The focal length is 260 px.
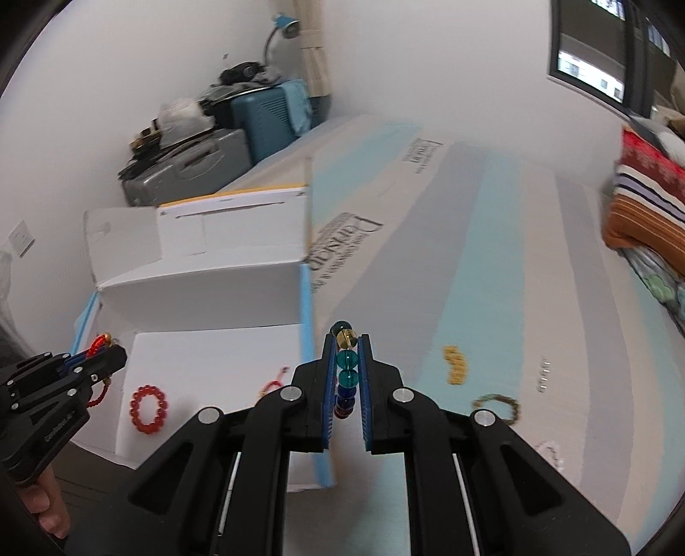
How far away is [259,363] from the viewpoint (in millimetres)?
328

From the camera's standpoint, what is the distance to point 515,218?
0.591 metres

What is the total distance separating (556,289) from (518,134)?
0.753 meters

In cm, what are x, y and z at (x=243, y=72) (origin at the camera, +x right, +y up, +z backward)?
(-41.3, 80.1, -73.0)

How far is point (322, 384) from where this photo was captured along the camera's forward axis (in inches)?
3.27

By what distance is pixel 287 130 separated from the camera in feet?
3.152

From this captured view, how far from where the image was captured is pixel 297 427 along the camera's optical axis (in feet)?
0.215

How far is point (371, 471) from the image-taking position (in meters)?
0.234

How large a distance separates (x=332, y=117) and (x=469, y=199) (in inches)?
34.44

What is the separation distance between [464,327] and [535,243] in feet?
1.169

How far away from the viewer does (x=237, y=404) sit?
0.286 m

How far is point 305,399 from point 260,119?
3.351 ft

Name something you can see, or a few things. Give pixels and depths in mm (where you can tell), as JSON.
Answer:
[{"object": "striped bed", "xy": [492, 257], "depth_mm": 488}, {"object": "red bead ring", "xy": [149, 409]}]

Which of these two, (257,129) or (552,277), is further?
(257,129)

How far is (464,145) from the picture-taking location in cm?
87.7

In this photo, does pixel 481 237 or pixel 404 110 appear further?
pixel 404 110

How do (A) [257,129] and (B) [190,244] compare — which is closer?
(B) [190,244]

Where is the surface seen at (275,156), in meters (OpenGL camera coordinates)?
(-0.265, 0.439, -0.853)
